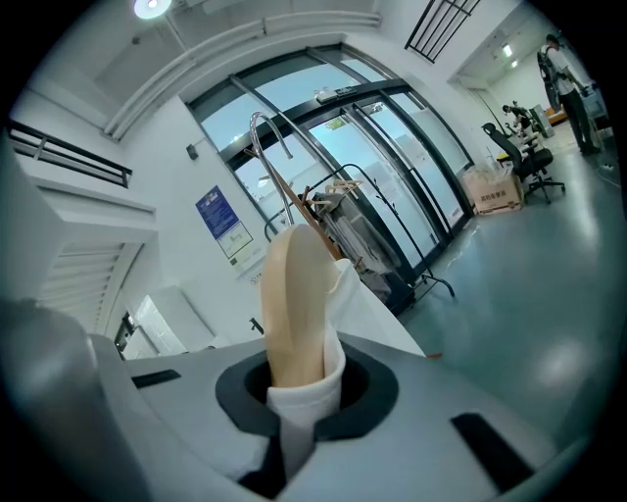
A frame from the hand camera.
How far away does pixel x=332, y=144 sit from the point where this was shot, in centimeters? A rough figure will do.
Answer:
157 cm from the camera.
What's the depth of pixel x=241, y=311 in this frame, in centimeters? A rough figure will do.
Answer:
That's 125 cm.
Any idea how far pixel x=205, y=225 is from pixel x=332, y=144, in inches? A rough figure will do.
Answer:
About 66 in apart.
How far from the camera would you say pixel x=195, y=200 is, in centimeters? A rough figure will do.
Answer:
That's 118 cm.
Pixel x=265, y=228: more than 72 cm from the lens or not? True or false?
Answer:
true
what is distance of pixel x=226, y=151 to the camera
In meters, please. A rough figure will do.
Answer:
I'd say 1.41 m.
